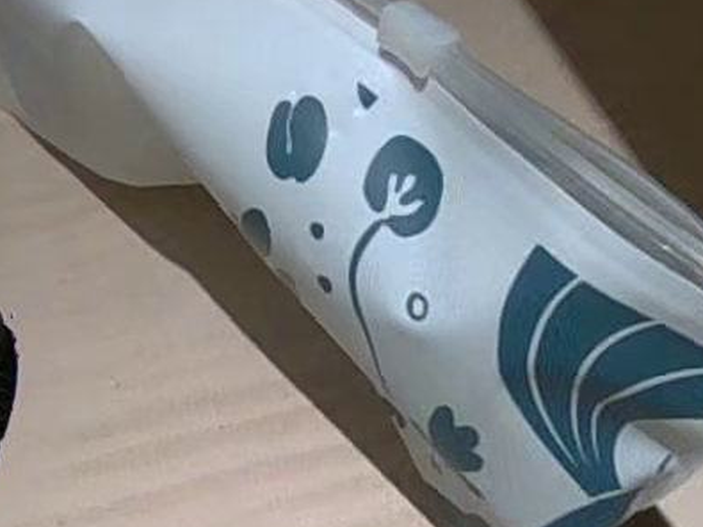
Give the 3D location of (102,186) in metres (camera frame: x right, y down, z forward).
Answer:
(-0.063, -0.019, 0.299)

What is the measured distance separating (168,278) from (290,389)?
45 mm

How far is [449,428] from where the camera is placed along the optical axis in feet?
0.592

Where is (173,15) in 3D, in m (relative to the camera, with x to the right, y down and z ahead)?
(-0.031, -0.044, 0.211)

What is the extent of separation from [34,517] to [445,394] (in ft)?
0.353

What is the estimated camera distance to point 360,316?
0.188 m

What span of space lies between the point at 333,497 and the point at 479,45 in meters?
0.133

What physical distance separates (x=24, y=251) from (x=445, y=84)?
0.486 ft

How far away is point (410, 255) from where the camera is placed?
0.180m

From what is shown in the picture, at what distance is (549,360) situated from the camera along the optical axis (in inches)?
6.50

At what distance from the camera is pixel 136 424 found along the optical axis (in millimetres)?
253

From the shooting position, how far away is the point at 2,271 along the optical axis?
11.28 inches

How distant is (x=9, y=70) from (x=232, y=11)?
0.304ft

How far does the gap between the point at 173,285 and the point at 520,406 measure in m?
0.127

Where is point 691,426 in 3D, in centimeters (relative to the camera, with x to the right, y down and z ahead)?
(4.7, 2.2, 15.7)

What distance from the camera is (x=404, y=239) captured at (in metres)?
0.180

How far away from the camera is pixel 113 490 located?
0.796 feet

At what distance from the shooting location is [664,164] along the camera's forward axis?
0.277 metres
